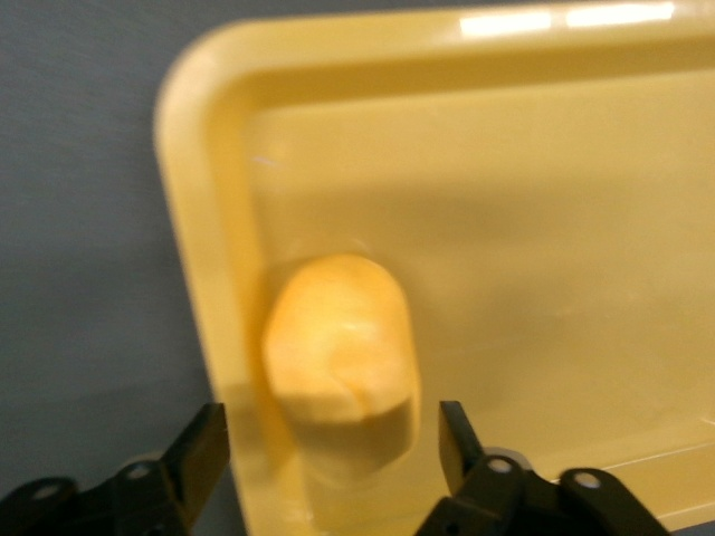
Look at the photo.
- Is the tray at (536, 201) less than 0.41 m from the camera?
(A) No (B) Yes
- (B) Yes
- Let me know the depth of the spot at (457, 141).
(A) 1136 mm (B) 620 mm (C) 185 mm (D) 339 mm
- (C) 185 mm
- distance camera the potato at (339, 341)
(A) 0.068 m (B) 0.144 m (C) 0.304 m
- (B) 0.144 m
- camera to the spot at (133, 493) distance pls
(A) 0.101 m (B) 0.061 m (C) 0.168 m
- (A) 0.101 m
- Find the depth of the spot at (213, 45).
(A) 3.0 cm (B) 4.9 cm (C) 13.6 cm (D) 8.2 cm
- (C) 13.6 cm
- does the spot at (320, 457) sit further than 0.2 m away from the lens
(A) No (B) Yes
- (A) No
